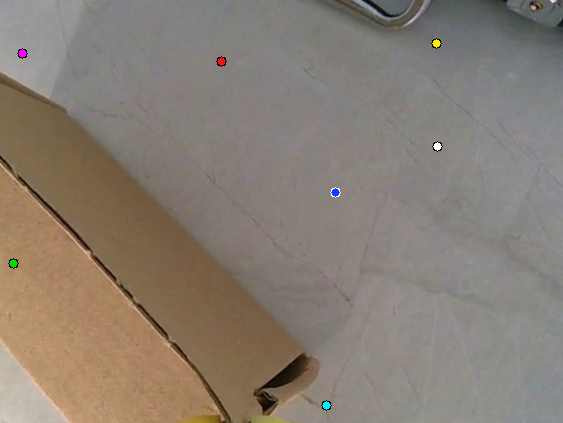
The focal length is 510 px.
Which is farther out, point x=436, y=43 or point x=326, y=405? point x=436, y=43
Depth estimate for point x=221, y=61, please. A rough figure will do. 301 millimeters
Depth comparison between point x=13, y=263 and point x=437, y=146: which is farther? point x=437, y=146
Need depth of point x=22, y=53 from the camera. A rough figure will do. 315 millimeters
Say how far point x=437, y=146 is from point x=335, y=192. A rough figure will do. 57 millimeters
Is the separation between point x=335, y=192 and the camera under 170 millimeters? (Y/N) N
